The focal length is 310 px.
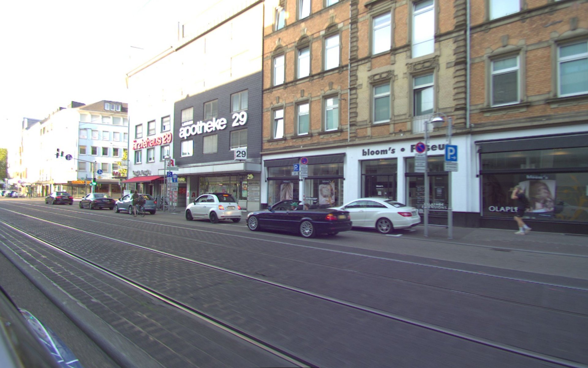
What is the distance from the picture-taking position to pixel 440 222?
47.4 ft

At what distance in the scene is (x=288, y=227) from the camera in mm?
10919

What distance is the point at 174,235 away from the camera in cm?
1016

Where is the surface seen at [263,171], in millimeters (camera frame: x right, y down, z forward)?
(-1964, -821, 22789)

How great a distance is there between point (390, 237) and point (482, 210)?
552 centimetres

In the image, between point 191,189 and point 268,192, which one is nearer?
point 268,192

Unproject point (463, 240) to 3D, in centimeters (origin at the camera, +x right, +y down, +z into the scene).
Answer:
(600, 192, 1052)

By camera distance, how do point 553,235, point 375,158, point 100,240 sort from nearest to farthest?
point 100,240, point 553,235, point 375,158

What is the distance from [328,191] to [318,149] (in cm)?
268

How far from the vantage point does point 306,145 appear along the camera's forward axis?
20136 millimetres

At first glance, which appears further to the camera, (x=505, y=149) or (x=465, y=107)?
(x=465, y=107)

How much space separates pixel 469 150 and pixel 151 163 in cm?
3162

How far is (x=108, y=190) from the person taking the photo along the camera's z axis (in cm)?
5987

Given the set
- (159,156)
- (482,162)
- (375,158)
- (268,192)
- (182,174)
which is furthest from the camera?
(159,156)

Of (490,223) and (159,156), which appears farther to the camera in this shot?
(159,156)

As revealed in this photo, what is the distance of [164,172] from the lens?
29.2m

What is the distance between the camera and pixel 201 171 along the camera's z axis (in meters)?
25.2

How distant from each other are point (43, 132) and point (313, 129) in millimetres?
78557

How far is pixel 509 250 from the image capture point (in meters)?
9.11

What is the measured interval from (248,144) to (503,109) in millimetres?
16299

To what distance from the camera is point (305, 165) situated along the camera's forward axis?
1744 cm

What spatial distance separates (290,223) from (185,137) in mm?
22193

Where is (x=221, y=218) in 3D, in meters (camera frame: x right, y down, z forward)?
(-3.37, 1.72, 15.07)
